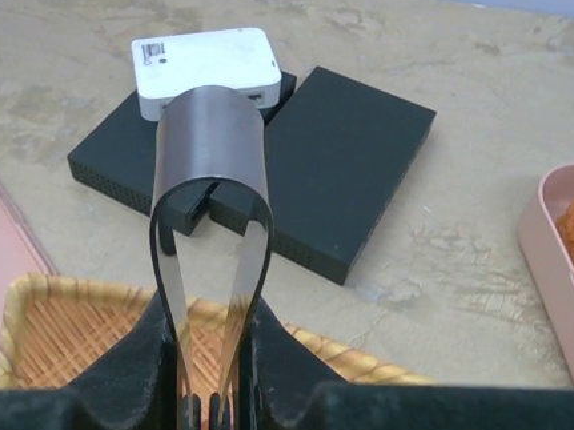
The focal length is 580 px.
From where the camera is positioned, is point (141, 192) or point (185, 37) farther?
point (185, 37)

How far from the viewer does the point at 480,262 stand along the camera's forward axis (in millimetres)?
394

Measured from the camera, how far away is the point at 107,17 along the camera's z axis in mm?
524

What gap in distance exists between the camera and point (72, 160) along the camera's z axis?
0.382 meters

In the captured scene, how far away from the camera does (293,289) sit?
367 mm

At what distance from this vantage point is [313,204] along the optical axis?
0.378 meters

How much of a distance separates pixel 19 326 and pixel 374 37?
0.401 m

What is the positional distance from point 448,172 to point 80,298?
28.0cm

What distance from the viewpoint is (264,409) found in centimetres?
7.6

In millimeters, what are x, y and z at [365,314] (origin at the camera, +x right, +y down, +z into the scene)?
(46, 61, 362)

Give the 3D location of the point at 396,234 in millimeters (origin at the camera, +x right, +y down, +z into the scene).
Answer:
(72, 13, 402)

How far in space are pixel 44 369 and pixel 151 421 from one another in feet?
0.766

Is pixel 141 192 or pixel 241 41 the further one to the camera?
pixel 241 41

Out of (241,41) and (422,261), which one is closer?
(422,261)

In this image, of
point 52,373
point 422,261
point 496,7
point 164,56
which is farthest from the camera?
point 496,7

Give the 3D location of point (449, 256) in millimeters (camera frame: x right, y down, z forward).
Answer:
(105, 27, 396)

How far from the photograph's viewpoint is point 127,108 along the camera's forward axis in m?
0.416

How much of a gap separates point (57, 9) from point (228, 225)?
30.2 centimetres

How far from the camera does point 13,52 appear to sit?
48.2 cm

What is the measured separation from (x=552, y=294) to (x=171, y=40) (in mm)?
311

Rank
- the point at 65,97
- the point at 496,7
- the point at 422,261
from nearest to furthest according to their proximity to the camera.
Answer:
1. the point at 422,261
2. the point at 65,97
3. the point at 496,7

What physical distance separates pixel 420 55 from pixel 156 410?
0.494m

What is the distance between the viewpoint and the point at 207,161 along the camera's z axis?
0.075 metres
